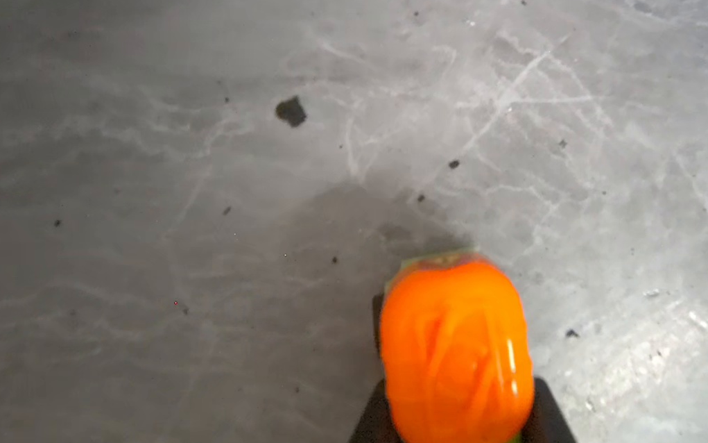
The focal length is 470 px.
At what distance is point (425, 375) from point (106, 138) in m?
0.090

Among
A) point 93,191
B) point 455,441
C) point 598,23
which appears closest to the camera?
point 455,441

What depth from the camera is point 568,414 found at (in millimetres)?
113

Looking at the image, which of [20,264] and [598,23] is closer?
[598,23]

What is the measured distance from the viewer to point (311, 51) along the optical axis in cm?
11.4

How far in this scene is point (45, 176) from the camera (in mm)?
125

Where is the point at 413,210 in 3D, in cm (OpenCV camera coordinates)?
(1.5, -0.3, 11.4)

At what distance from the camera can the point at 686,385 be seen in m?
0.109

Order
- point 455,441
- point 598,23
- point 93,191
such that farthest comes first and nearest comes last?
point 93,191 → point 598,23 → point 455,441

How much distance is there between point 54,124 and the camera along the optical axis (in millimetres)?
124

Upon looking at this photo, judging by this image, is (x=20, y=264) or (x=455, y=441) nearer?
(x=455, y=441)

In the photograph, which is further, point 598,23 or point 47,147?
point 47,147

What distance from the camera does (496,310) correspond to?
0.079m

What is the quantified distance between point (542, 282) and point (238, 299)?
0.236 ft

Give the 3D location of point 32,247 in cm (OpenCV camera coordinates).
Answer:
(-6.9, 0.4, 12.6)

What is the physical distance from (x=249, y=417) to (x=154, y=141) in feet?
0.208

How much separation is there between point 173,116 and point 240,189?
0.074 feet

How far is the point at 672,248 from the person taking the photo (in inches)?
4.18

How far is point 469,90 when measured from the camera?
11.0 cm

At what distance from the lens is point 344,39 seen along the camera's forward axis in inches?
4.44

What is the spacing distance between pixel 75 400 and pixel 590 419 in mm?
118

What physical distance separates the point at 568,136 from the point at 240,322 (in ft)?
0.291

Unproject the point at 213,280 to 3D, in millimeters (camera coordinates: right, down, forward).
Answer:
(-30, 11, 122)
